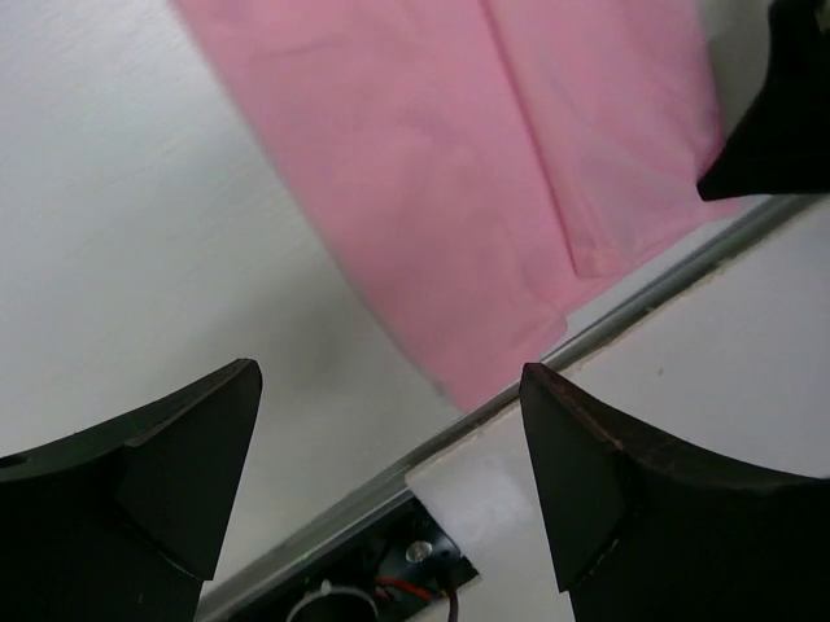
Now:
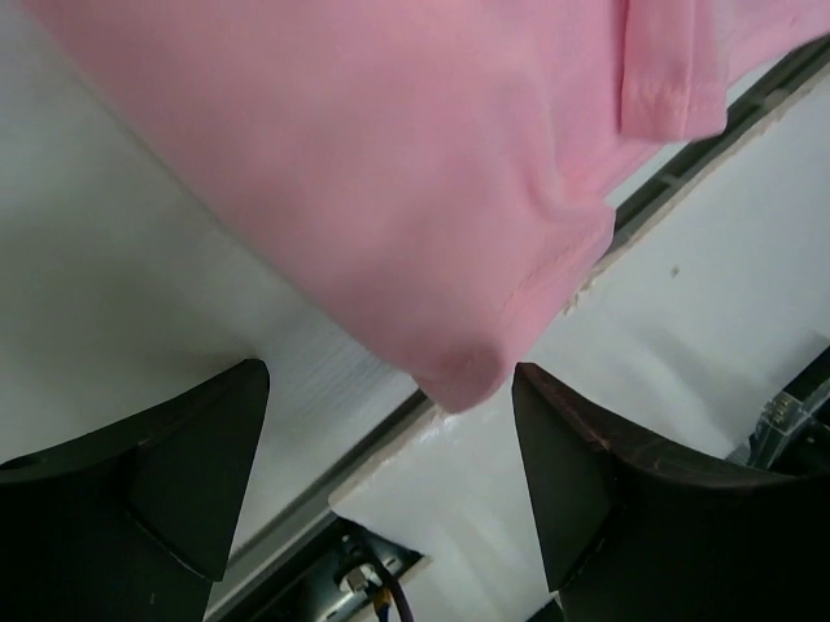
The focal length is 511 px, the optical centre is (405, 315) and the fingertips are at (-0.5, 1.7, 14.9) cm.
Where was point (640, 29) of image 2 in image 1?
[568, 221]
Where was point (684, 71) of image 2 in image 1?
[594, 242]
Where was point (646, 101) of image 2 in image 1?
[583, 257]
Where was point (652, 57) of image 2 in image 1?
[579, 235]
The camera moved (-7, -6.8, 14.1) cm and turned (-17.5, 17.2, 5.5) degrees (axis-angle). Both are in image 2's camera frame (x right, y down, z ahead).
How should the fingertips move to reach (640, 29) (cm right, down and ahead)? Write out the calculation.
In image 1: (568, 221)
Lens distortion: small
Corrected for the turn = (568, 221) rotated by (17.5, -17.2, -5.5) degrees = (399, 43)
Parallax in x = 399 - 640 = -241 px
Pixels from centre = 399 - 405 = -6 px
Depth = (focal length * move right - pixels from centre * move ahead) / parallax = (511 * (-7) - (-6) * 14.1) / (-241) = (-3577 - (-84.6)) / (-241) = -3492.4 / (-241) = 14.5 cm
Right of the camera ~ 6.8 cm
Down from the camera ~ -8.3 cm
From the fingertips = (right, down, depth) - fingertips = (6.8, -8.3, 14.5) - (-0.5, 1.7, 14.9) = (7.3, -10.0, -0.4) cm
Between the fingers? no
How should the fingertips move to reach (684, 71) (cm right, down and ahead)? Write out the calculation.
In image 1: (594, 242)
Lens distortion: small
Corrected for the turn = (594, 242) rotated by (17.5, -17.2, -5.5) degrees = (426, 68)
Parallax in x = 426 - 684 = -258 px
Pixels from centre = 426 - 405 = 21 px
Depth = (focal length * move right - pixels from centre * move ahead) / parallax = (511 * (-7) - 21 * 14.1) / (-258) = (-3577 - 296.1) / (-258) = -3873.1 / (-258) = 15.0 cm
Right of the camera ~ 8.3 cm
Down from the camera ~ -7.3 cm
From the fingertips = (right, down, depth) - fingertips = (8.3, -7.3, 15.0) - (-0.5, 1.7, 14.9) = (8.8, -9.0, 0.1) cm
Between the fingers? no
